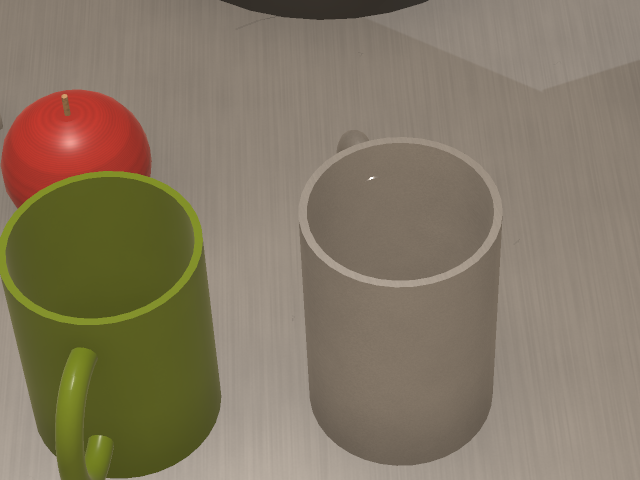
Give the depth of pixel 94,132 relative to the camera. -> ~0.790 meters
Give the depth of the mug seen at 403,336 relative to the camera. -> ~0.684 meters
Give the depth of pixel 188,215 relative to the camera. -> ~0.706 meters
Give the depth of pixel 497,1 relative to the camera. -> ~0.918 meters
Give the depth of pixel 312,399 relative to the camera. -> ~0.753 meters
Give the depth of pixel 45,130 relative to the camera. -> ~0.790 meters
